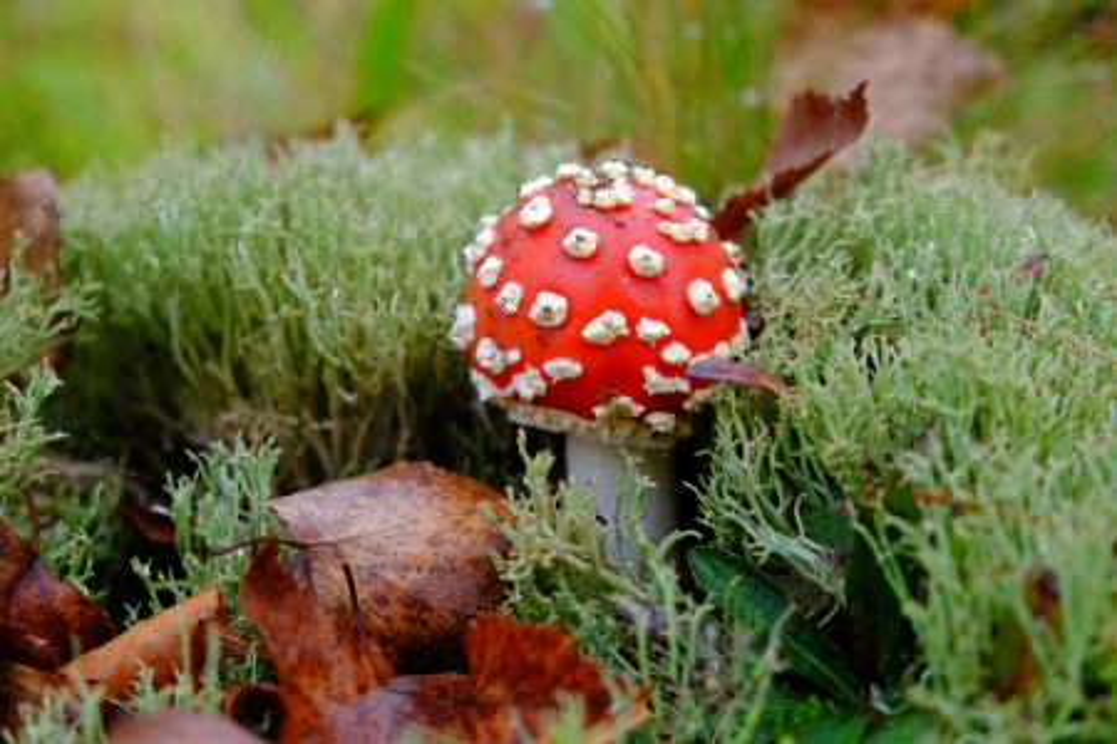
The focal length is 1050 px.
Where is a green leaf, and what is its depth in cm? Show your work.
Pixel: (768, 611)
Edges: (693, 549), (862, 698)
Apparent span = sqrt((862 - 693)^2 + (698 - 549)^2) = 225 px
Actual span: about 3.5 cm
Depth = focal length * actual span / apparent span = 1050 * 3.5 / 225 = 16.3 cm
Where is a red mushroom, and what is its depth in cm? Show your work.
Pixel: (599, 316)
Edges: (579, 167), (649, 534)
Apparent span = sqrt((649 - 579)^2 + (534 - 167)^2) = 374 px
Actual span: about 6.8 cm
Depth = focal length * actual span / apparent span = 1050 * 6.8 / 374 = 19.1 cm
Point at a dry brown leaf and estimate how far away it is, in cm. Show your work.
Pixel: (403, 551)
Edges: (269, 504), (502, 591)
Apparent span = sqrt((502 - 269)^2 + (591 - 504)^2) = 249 px
Actual span: about 4.4 cm
Depth = focal length * actual span / apparent span = 1050 * 4.4 / 249 = 18.6 cm
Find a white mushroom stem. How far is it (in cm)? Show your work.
Pixel: (609, 474)
Edges: (567, 437), (678, 524)
Apparent span = sqrt((678 - 567)^2 + (524 - 437)^2) = 141 px
Actual span: about 2.9 cm
Depth = focal length * actual span / apparent span = 1050 * 2.9 / 141 = 21.6 cm
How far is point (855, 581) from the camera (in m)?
0.157
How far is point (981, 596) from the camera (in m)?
0.138
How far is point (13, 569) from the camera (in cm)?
18.2
